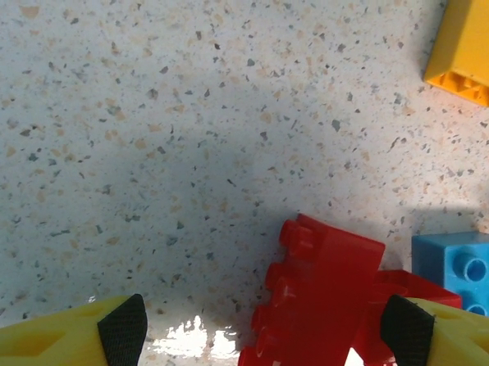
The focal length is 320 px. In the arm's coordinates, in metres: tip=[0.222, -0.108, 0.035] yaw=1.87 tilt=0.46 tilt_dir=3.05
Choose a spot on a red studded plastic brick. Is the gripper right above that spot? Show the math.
Red studded plastic brick: pixel (316, 311)
Spot straight below the gripper: (260, 298)
Gap right in the image: about 0.014 m
Gap up in the image: about 0.000 m
Image right, in the arm's axes = (cos(yaw), sin(yaw)) = (cos(1.87), sin(1.87)) = (-0.295, 0.956)
Image up, in the arm's axes = (-sin(yaw), cos(yaw)) = (-0.956, -0.295)
Move = gap right * image right + gap up * image up = 0.014 * (-0.295, 0.956) + 0.000 * (-0.956, -0.295) = (-0.004, 0.013) m
Target = tip + move = (0.222, -0.108) + (-0.004, 0.013) = (0.218, -0.095) m
Distance to move = sqrt((-0.004)^2 + 0.013^2) = 0.014 m
Lined up (within 0.02 m)? 0.014 < 0.02, so yes
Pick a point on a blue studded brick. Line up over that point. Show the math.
Blue studded brick: pixel (472, 277)
Spot straight below the gripper: (260, 298)
Gap right in the image: about 0.073 m
Gap up in the image: about 0.005 m
Image right, in the arm's axes = (cos(yaw), sin(yaw)) = (cos(1.87), sin(1.87)) = (-0.295, 0.956)
Image up, in the arm's axes = (-sin(yaw), cos(yaw)) = (-0.956, -0.295)
Move = gap right * image right + gap up * image up = 0.073 * (-0.295, 0.956) + 0.005 * (-0.956, -0.295) = (-0.026, 0.068) m
Target = tip + move = (0.222, -0.108) + (-0.026, 0.068) = (0.196, -0.040) m
Distance to move = sqrt((-0.026)^2 + 0.068^2) = 0.073 m
Lined up before moving (within 0.02 m)? 0.073 >= 0.02, so no
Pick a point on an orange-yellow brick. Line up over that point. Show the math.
Orange-yellow brick: pixel (480, 48)
Spot straight below the gripper: (260, 298)
Gap right in the image: about 0.077 m
Gap up in the image: about 0.085 m
Image right, in the arm's axes = (cos(yaw), sin(yaw)) = (cos(1.87), sin(1.87)) = (-0.295, 0.956)
Image up, in the arm's axes = (-sin(yaw), cos(yaw)) = (-0.956, -0.295)
Move = gap right * image right + gap up * image up = 0.077 * (-0.295, 0.956) + 0.085 * (-0.956, -0.295) = (-0.104, 0.049) m
Target = tip + move = (0.222, -0.108) + (-0.104, 0.049) = (0.118, -0.059) m
Distance to move = sqrt((-0.104)^2 + 0.049^2) = 0.115 m
Lined up before moving (within 0.02 m)? 0.115 >= 0.02, so no
